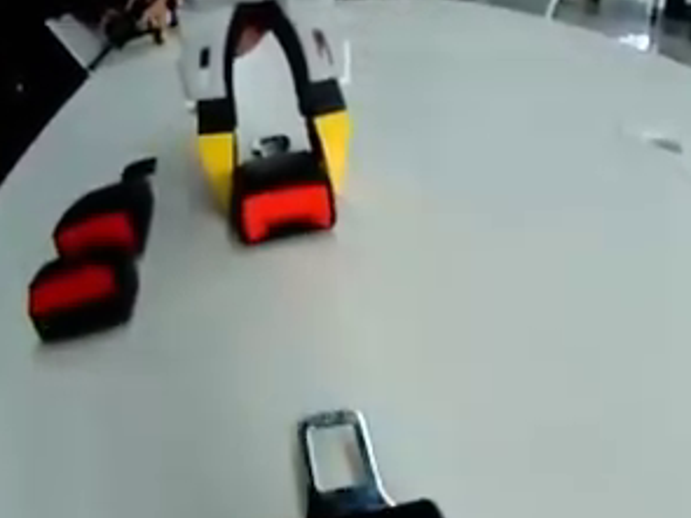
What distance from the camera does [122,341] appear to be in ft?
0.67

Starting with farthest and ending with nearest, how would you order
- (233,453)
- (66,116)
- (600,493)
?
1. (66,116)
2. (233,453)
3. (600,493)

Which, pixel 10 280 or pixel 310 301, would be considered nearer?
pixel 310 301

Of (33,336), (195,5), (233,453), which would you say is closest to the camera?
(233,453)

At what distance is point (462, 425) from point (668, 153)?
0.36 metres

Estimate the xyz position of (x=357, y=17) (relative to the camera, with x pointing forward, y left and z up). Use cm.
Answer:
(106.0, -2.2, 57.0)

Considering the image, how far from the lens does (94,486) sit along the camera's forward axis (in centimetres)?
14.3

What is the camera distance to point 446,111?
1.400ft

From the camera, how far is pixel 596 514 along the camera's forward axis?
12.3 cm

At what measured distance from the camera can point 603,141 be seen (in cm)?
37.5

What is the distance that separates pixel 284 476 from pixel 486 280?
12.8 cm

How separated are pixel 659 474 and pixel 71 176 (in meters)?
0.46

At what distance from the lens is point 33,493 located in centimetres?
14.0

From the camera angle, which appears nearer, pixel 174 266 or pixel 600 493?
pixel 600 493

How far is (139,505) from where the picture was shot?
5.37 inches

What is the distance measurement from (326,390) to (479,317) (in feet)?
0.23

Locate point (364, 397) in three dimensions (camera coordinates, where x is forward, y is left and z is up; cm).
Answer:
(16.9, -0.7, -4.8)

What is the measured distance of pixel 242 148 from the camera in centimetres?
37.8

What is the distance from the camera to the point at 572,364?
0.17 m

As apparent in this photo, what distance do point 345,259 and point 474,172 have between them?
0.13 metres

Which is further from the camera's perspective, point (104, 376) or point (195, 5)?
point (195, 5)

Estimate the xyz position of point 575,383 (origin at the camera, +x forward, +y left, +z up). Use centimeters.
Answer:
(16.7, -8.6, -4.3)

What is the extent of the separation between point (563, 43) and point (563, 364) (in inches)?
33.21
